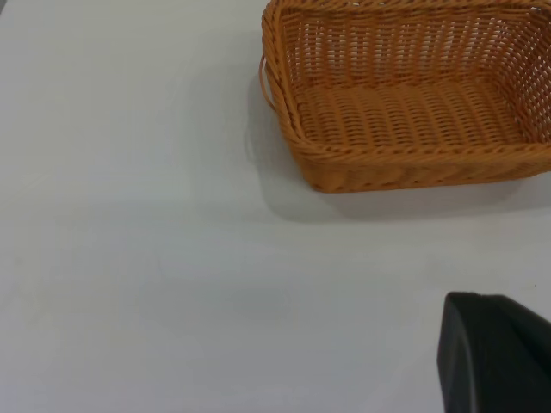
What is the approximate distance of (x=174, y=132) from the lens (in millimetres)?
529

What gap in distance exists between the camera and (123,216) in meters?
0.47

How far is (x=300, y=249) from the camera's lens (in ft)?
1.50

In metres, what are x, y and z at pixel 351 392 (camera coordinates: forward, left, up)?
(0.400, -0.053, -0.136)

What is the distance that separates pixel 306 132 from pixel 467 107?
0.18 meters

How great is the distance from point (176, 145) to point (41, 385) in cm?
24.1

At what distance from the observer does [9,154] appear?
50.9 centimetres

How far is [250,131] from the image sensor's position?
1.747ft

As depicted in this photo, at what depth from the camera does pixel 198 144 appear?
0.52m

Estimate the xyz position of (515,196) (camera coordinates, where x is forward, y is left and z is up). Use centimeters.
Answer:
(48.7, -21.4, 1.5)

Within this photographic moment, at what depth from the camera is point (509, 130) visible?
1.884ft

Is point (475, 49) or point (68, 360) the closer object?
point (68, 360)

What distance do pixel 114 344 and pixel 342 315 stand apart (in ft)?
0.59

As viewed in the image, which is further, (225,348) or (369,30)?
(369,30)

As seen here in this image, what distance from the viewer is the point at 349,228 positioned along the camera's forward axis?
0.47 meters

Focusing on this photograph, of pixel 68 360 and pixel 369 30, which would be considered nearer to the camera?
pixel 68 360

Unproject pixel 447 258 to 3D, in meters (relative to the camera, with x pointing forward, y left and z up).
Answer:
(0.449, -0.141, -0.039)

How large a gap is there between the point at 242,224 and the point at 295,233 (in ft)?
0.16

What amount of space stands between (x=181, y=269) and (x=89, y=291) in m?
0.07

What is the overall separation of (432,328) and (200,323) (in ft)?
0.61

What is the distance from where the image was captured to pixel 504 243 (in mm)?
457
